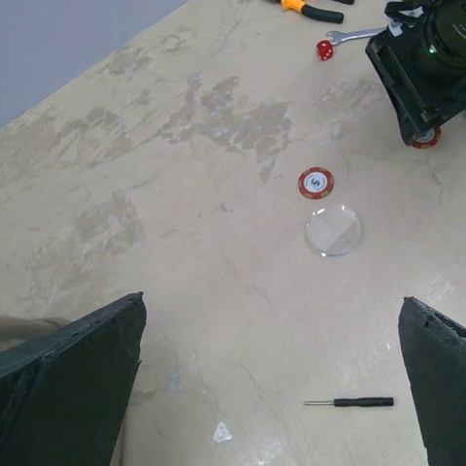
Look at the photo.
Measure the width of the red-and-gold poker chip at (315, 183) from the image.
Answer:
39 millimetres
Quick one: depth of the red-and-gold poker chip at (315, 183)?
Answer:
468 millimetres
